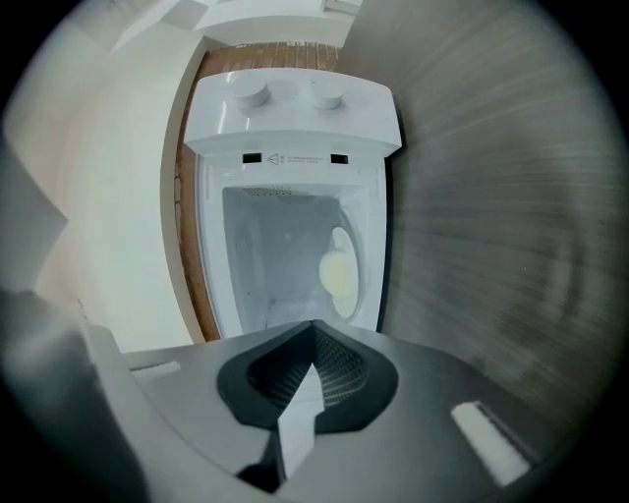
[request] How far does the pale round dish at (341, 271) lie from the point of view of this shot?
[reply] roughly 23.6cm
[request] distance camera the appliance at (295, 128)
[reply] roughly 12.1cm
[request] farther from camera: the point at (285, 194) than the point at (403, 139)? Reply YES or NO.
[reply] YES
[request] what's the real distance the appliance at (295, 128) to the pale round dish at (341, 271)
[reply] roughly 20.3cm
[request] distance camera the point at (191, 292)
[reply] roughly 63.3cm
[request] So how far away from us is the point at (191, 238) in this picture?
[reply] roughly 59.0cm
